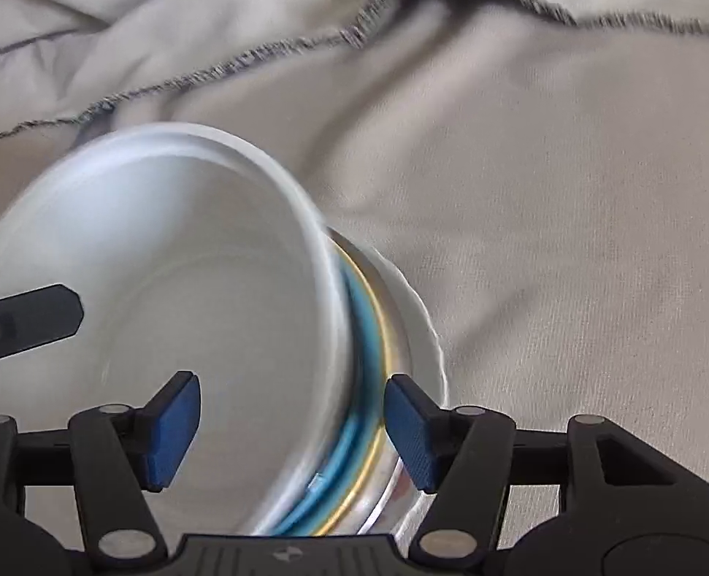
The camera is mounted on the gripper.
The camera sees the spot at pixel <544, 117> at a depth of 29.9 centimetres.
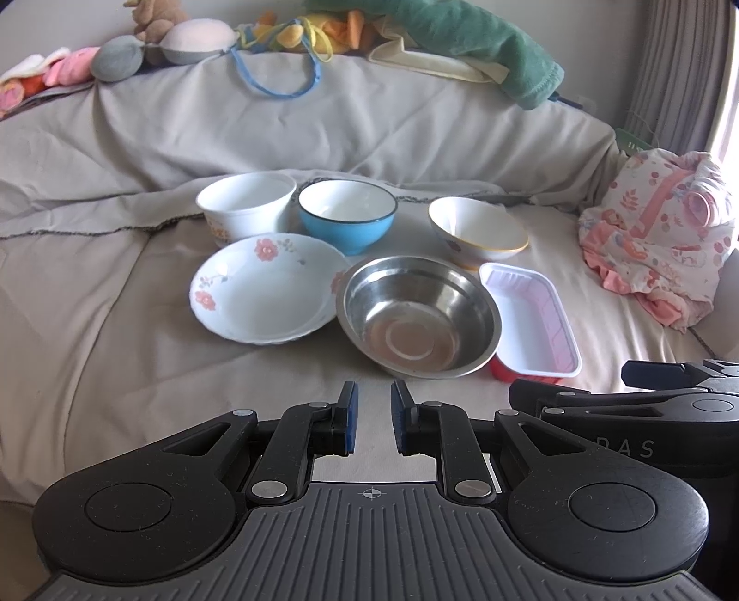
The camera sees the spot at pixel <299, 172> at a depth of 65.1 centimetres.
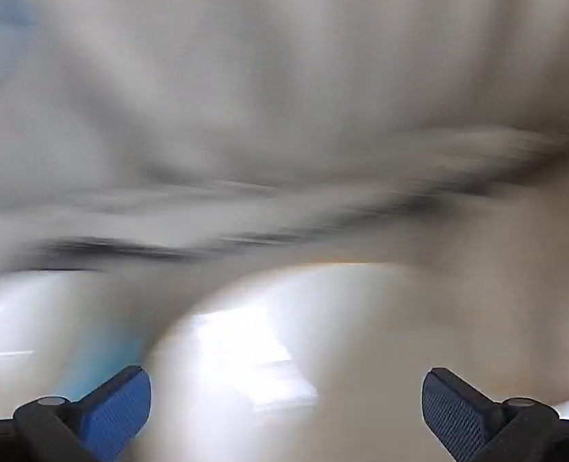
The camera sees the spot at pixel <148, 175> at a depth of 46.3 centimetres.
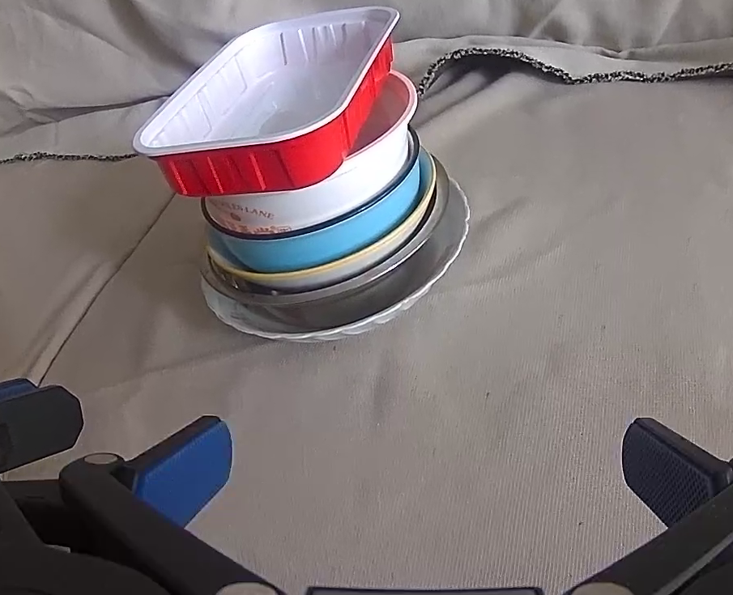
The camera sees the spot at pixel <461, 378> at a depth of 33.9 centimetres.
